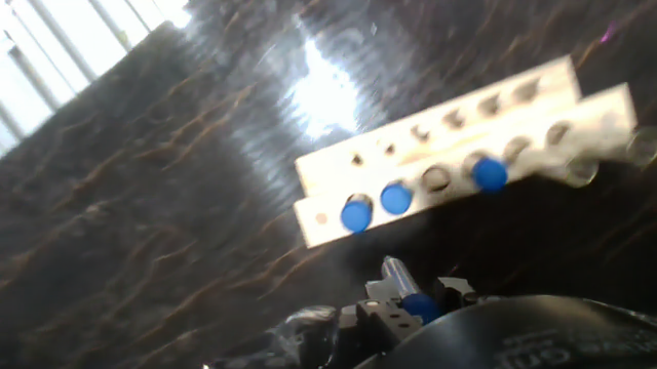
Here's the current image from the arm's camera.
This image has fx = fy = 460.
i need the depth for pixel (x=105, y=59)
41.7 cm
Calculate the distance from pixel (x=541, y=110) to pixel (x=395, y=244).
16.6 cm
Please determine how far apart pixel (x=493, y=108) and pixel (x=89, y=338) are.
42.2 cm
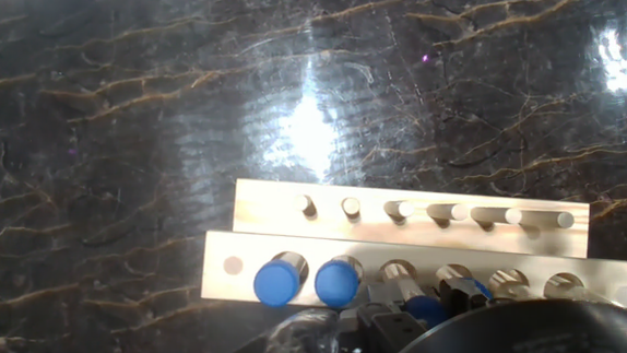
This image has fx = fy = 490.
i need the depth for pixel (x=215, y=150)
34.5 cm
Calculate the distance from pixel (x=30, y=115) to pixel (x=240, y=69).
14.7 cm
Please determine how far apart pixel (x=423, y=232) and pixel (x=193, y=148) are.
16.7 cm
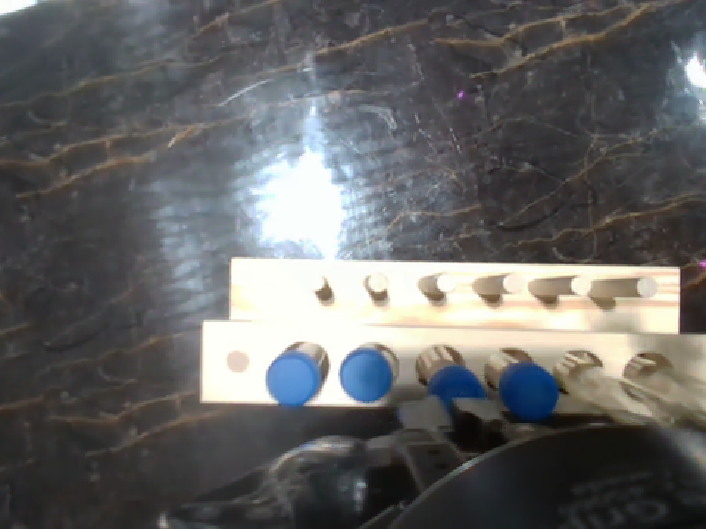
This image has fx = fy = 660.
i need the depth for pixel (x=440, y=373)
25.7 cm
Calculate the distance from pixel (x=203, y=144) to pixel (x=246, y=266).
7.2 cm
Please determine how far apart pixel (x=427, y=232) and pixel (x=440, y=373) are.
12.4 cm
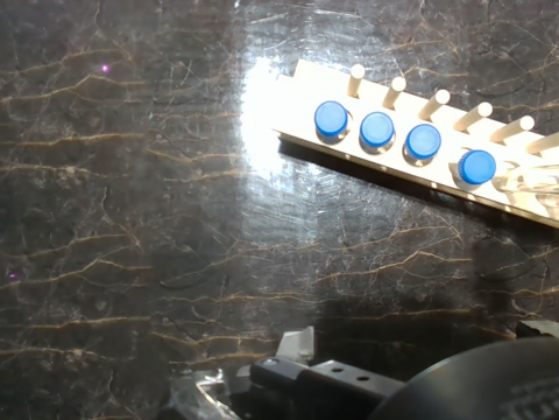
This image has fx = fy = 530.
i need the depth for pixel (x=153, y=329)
43.4 cm
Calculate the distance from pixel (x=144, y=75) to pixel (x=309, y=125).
16.6 cm
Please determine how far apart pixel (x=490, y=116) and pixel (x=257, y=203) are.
19.8 cm
